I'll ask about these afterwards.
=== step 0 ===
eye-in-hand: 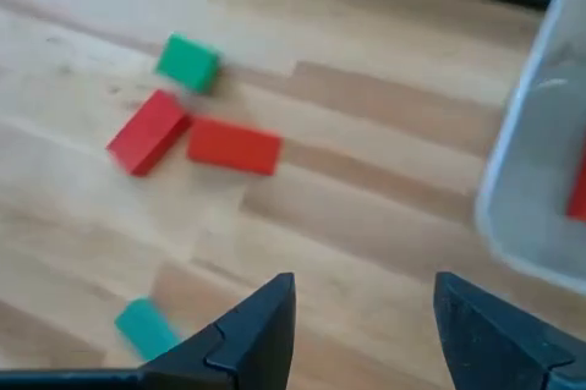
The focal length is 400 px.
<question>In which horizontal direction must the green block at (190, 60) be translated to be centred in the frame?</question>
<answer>right</answer>
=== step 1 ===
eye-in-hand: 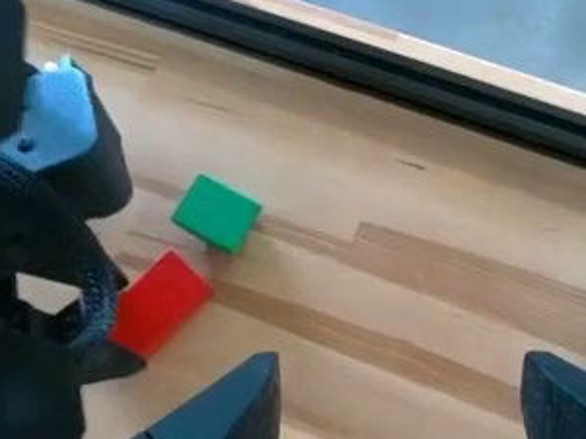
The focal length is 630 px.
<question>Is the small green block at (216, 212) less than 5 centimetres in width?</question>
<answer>yes</answer>
